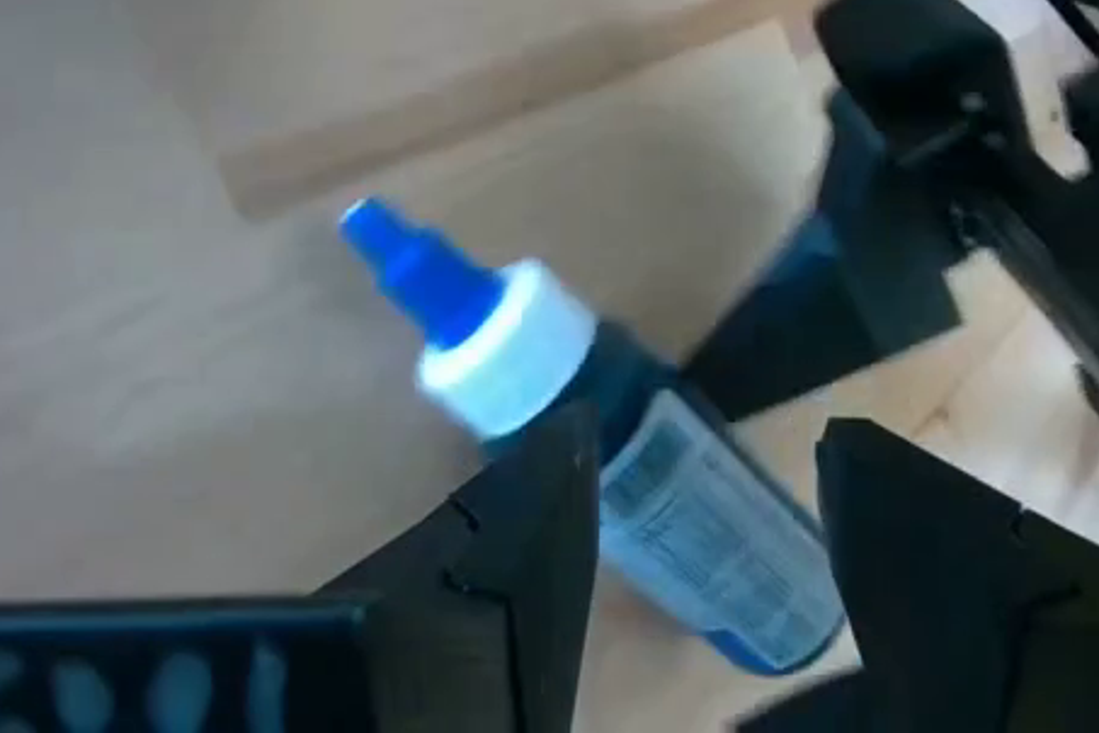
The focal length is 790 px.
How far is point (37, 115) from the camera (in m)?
0.10
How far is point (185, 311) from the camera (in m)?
0.11
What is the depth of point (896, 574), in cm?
8.1
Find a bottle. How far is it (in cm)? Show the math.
Position in the image: (712, 537)
Edges: (354, 205), (830, 640)
Size in pixels = sqrt((830 - 354)^2 + (640 - 205)^2) = 645 px
Actual size: about 11.9 cm
Distance = focal length * actual size / size in pixels = 790 * 11.9 / 645 = 14.6 cm
